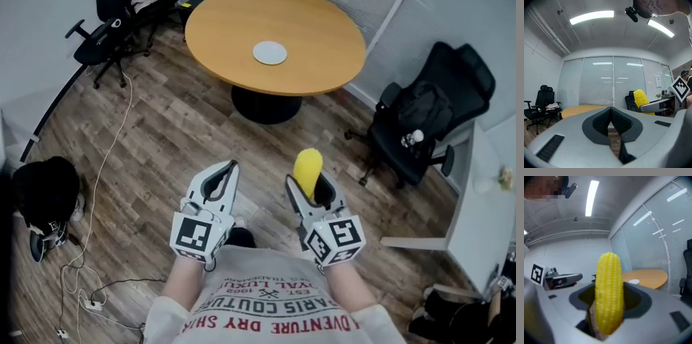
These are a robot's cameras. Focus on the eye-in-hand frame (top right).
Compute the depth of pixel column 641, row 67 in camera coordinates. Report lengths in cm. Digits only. 151.3
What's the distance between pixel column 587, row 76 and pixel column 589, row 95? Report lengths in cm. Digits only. 60.3
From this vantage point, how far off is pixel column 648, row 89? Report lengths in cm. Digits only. 136.6
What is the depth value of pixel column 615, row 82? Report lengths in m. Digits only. 1.463
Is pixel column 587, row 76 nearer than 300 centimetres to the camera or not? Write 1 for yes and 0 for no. 1
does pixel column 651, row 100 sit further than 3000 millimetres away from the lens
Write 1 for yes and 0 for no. 0
